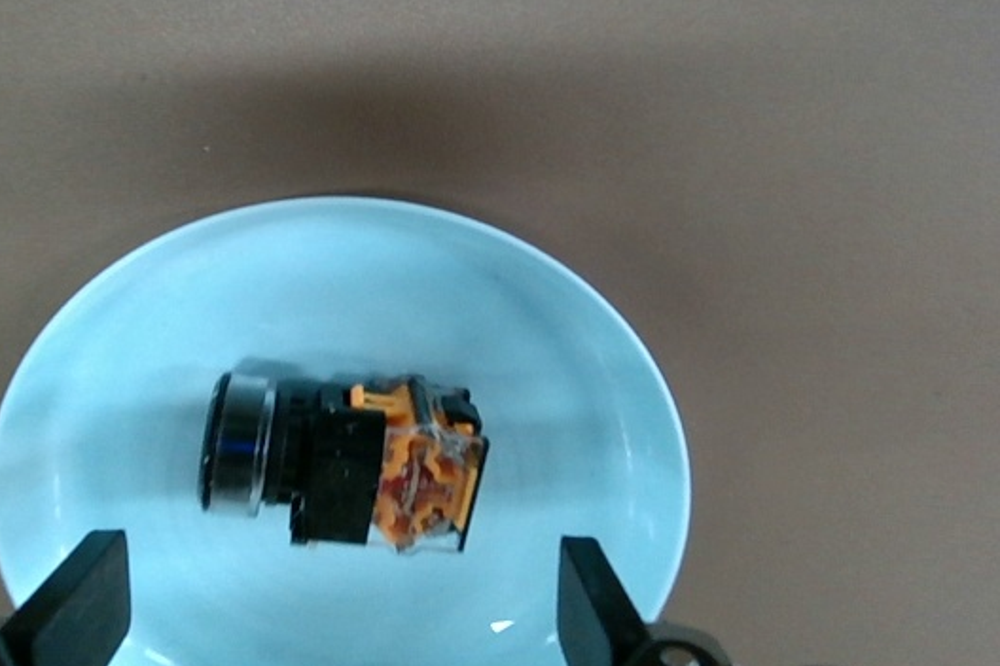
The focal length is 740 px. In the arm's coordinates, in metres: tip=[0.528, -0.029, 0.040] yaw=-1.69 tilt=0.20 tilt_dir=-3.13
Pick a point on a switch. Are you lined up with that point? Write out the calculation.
Switch: pixel (341, 470)
Where the gripper would land: (352, 507)
Offset right in the image ≈ -0.002 m
Offset up in the image ≈ 0.011 m
Image right, in the arm's axes = (cos(yaw), sin(yaw)) = (cos(-1.69), sin(-1.69)) = (-0.119, -0.993)
Image up, in the arm's axes = (-sin(yaw), cos(yaw)) = (0.993, -0.119)
Move = offset right * image right + offset up * image up = -0.002 * (-0.119, -0.993) + 0.011 * (0.993, -0.119) = (0.011, 0.001) m
Target = tip + move = (0.528, -0.029) + (0.011, 0.001) = (0.539, -0.028) m
Length of the move = sqrt(0.011^2 + 0.001^2) = 0.011 m
Lined up (within 0.02 m)? 0.011 < 0.02, so yes
